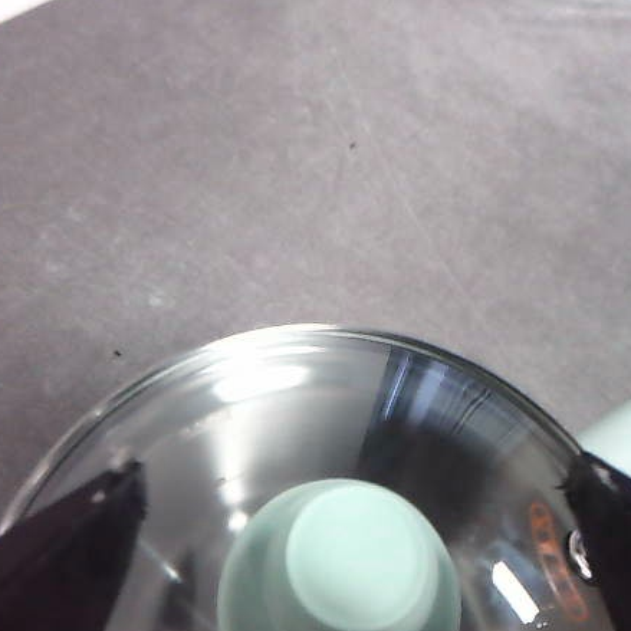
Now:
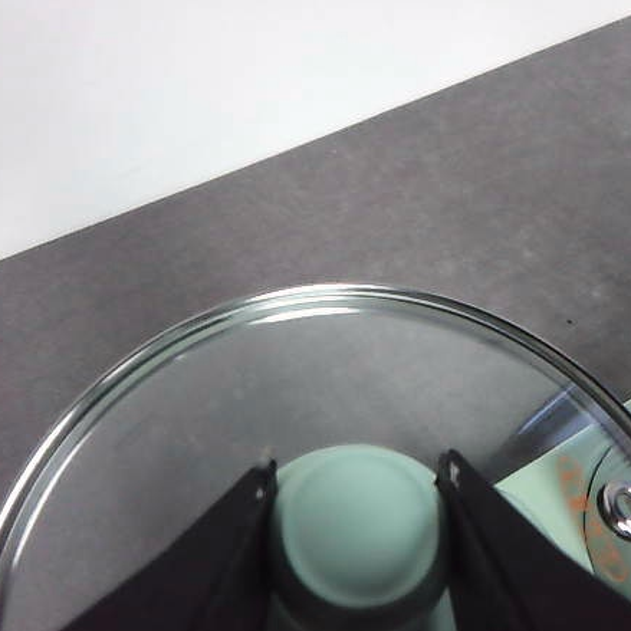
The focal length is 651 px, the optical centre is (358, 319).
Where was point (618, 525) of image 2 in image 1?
moved
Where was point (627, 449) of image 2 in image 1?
moved
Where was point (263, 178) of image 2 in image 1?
out of view
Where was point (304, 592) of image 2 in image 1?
moved
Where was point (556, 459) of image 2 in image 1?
moved
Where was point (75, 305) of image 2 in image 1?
out of view
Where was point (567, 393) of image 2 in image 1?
moved
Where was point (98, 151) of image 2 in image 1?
out of view
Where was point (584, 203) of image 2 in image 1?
[135, 178]
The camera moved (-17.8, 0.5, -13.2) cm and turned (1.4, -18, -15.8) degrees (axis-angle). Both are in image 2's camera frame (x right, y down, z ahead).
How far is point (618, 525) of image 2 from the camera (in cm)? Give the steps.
Match in image 1: it moved, so can't triangulate
Estimated depth ≈ 14.5 cm
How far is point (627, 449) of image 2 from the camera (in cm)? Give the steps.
Match in image 1: it moved, so can't triangulate
Estimated depth ≈ 15.4 cm
